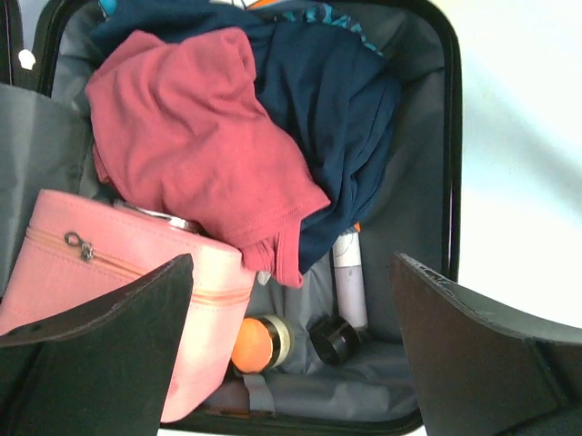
To extend this photo's scene beyond the zip located at (86, 252), continuing away from the gripper, should I add canvas on the right or left edge?
left

Before grasping, the arm should get the zip located at (86, 252) into the image centre. Should the camera yaw right or left?
left

